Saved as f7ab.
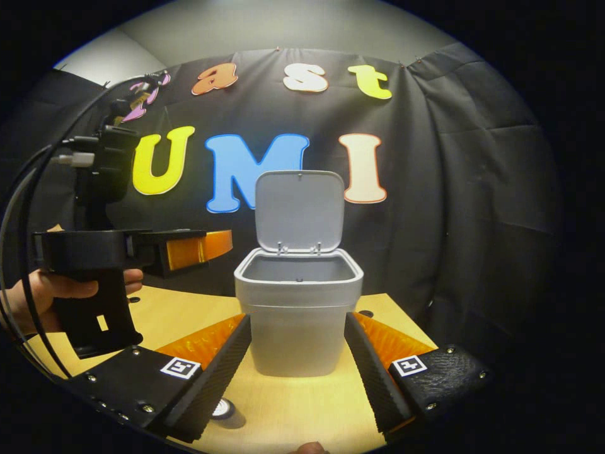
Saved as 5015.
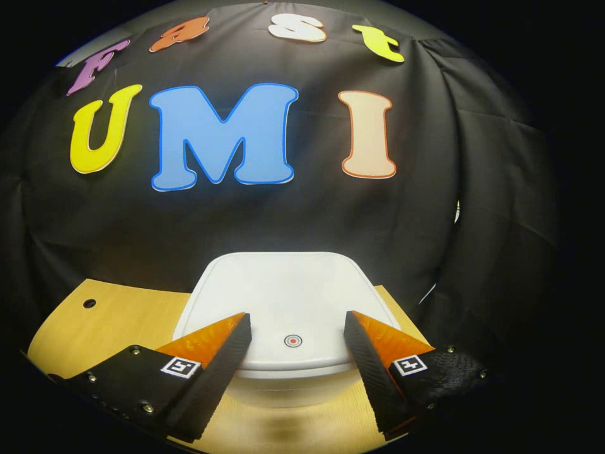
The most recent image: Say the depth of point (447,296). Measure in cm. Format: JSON {"answer_cm": 56.6}
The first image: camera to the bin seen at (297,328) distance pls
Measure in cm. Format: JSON {"answer_cm": 28.3}
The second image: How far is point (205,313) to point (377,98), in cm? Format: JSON {"answer_cm": 65.1}
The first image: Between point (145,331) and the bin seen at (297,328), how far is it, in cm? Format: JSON {"answer_cm": 46.3}
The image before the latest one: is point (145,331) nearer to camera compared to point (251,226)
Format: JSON {"answer": true}
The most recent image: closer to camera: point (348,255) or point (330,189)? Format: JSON {"answer": "point (330,189)"}
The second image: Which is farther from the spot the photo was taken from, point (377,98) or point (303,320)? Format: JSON {"answer": "point (377,98)"}
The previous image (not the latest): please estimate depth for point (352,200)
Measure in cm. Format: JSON {"answer_cm": 68.7}
